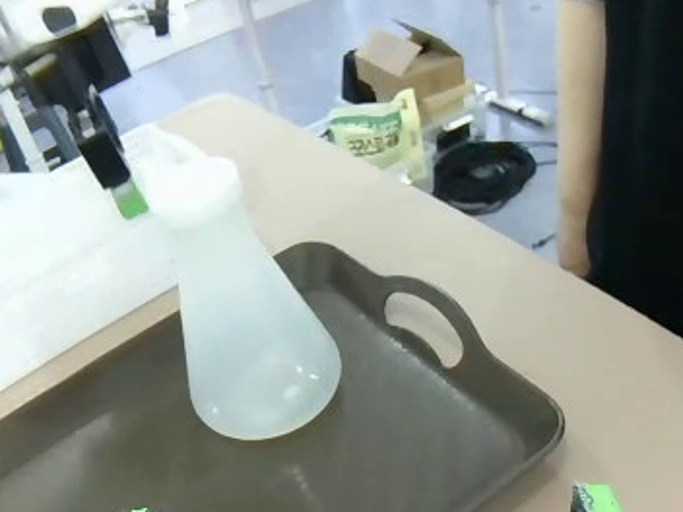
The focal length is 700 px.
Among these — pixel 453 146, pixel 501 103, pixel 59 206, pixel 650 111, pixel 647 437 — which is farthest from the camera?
pixel 501 103

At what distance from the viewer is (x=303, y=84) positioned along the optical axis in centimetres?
325.4

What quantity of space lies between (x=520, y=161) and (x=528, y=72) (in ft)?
2.63

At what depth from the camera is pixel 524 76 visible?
2853 mm

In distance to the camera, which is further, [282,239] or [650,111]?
[282,239]

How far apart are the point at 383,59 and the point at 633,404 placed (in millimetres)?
2041

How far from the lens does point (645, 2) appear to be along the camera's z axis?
1.458 feet

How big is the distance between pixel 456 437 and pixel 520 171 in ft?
6.26

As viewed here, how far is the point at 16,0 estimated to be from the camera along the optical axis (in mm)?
479

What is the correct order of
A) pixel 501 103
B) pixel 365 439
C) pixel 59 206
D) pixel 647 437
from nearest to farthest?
pixel 647 437 < pixel 365 439 < pixel 59 206 < pixel 501 103

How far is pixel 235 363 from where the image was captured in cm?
41.0

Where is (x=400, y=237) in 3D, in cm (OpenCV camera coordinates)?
(5.1, -1.6, 60.6)

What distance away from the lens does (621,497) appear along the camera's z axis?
364mm

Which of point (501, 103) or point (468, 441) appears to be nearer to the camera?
point (468, 441)

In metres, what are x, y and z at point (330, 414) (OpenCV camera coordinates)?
(-0.007, 0.104, 0.458)

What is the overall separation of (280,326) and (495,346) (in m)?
0.16

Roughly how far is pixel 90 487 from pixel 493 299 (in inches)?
12.68

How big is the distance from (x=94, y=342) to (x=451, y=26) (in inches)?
131.03

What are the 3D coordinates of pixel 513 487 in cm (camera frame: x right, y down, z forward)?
(10.0, 13.3, 38.6)

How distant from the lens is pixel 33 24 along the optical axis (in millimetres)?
484

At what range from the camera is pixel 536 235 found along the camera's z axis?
1984 mm

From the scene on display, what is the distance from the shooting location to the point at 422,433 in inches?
16.94

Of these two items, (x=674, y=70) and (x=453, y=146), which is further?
(x=453, y=146)
